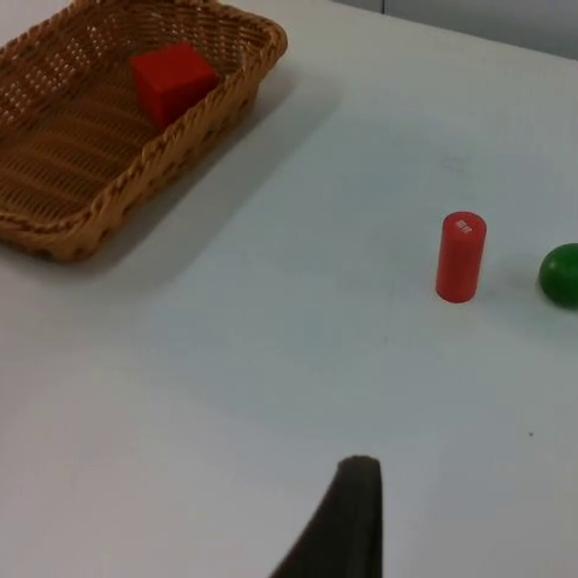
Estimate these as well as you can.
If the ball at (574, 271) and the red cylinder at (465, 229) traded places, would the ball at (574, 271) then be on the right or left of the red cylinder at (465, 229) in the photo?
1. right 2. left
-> 2
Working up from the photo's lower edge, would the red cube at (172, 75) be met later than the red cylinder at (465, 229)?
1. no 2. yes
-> 2
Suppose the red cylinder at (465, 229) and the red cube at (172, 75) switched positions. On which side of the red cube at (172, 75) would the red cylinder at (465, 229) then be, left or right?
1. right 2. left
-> 2
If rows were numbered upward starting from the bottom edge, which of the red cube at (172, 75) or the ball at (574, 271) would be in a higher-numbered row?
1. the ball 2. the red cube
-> 2
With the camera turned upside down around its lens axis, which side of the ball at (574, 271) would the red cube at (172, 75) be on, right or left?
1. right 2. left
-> 1
